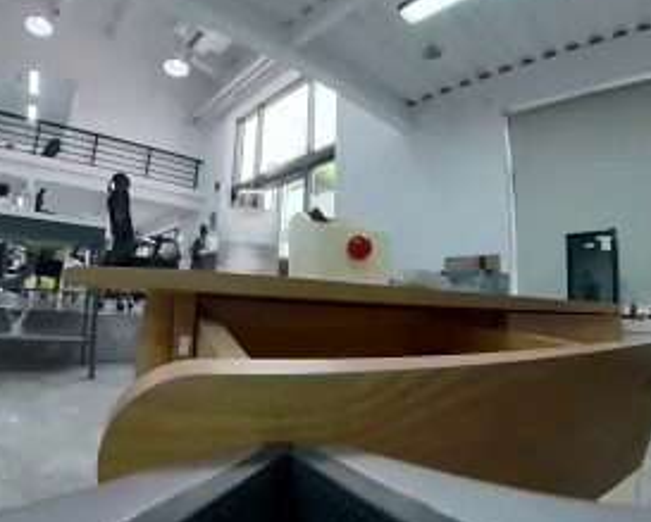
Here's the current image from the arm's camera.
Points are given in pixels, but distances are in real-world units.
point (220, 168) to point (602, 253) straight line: 5.93 meters
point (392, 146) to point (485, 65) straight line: 1.53 meters
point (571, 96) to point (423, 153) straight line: 1.76 meters
